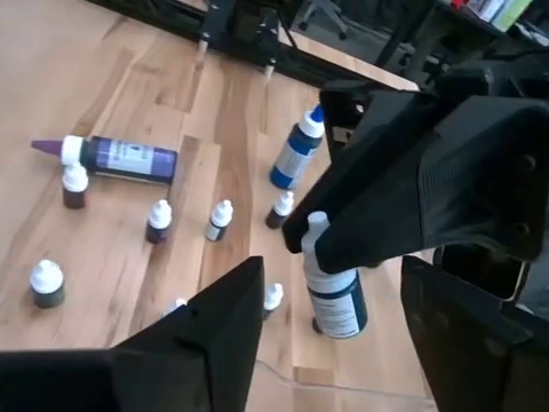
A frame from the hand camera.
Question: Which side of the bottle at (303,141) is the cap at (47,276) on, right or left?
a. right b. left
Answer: b.

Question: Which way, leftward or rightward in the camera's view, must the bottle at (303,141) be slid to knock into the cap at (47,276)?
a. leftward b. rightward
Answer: a.

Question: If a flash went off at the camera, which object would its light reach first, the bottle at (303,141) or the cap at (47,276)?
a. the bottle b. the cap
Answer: b.

